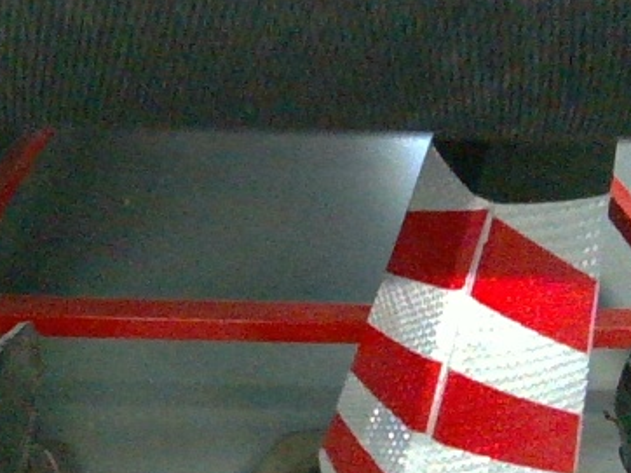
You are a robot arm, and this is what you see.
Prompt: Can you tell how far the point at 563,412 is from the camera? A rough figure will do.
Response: 596 millimeters

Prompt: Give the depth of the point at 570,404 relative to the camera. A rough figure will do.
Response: 594 millimeters

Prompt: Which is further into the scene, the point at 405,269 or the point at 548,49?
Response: the point at 405,269

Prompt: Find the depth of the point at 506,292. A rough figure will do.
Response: 523 millimeters

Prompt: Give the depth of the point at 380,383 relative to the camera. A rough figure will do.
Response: 644 millimeters

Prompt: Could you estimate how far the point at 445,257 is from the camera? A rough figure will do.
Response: 534 millimeters

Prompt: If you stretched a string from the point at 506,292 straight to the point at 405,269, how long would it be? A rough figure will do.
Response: 98 millimeters

